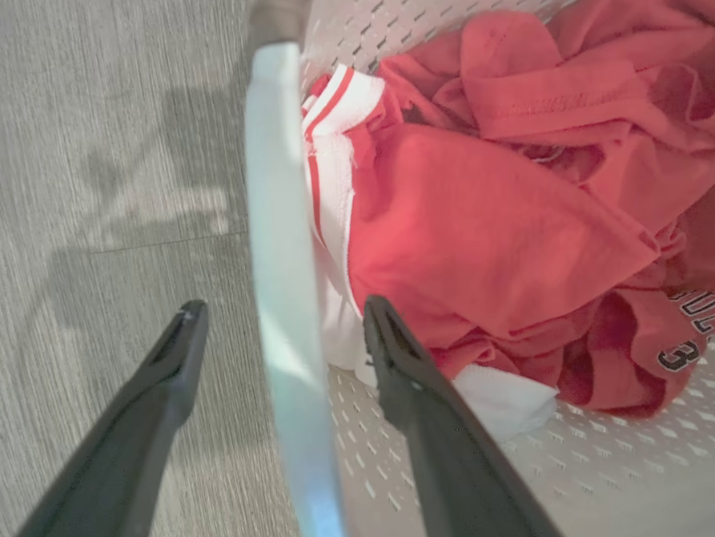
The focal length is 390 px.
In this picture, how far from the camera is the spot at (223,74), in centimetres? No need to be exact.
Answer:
21
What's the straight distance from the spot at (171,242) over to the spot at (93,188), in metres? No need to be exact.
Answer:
0.05
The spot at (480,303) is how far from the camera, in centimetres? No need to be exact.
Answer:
18
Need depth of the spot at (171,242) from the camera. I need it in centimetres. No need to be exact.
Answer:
22
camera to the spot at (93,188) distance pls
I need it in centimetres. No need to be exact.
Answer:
20
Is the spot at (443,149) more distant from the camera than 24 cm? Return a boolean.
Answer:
false
